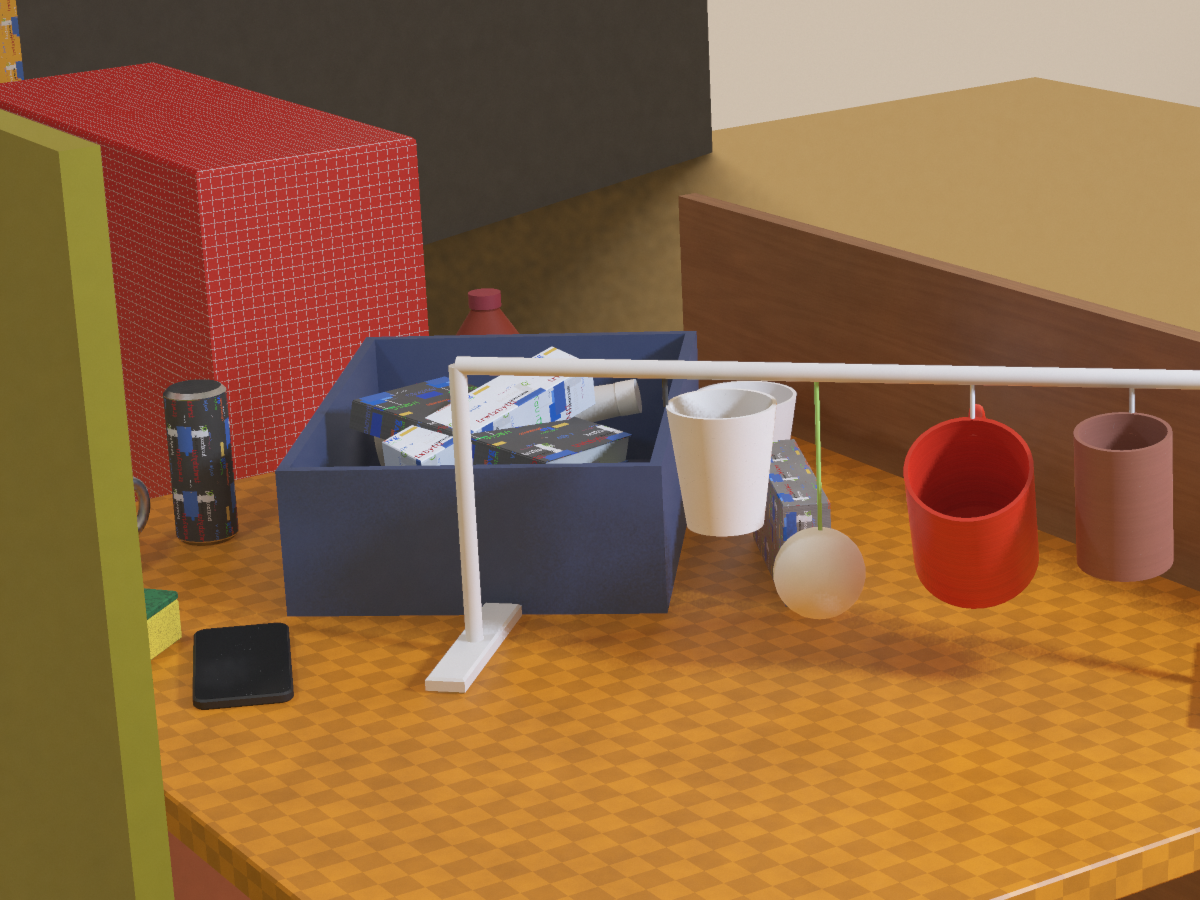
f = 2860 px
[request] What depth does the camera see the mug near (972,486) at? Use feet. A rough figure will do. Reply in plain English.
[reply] The mug near (972,486) lies at roughly 7ft from the camera.
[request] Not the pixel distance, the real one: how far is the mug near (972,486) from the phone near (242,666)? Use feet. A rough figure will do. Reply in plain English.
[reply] The straight-line distance between the mug near (972,486) and the phone near (242,666) is 2ft.
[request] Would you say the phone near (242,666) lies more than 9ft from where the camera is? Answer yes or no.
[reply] no
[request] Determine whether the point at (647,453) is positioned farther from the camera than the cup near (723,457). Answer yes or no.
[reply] yes
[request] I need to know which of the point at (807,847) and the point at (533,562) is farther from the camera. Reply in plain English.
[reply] In this photo, of the point at (807,847) and the point at (533,562), the more distant one is the point at (533,562).
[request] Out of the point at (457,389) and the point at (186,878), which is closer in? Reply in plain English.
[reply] Of the point at (457,389) and the point at (186,878), the one in front from the camera's view is the point at (457,389).
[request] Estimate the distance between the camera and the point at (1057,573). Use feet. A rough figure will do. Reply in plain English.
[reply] In camera coordinates, the point at (1057,573) has a depth of 7ft.
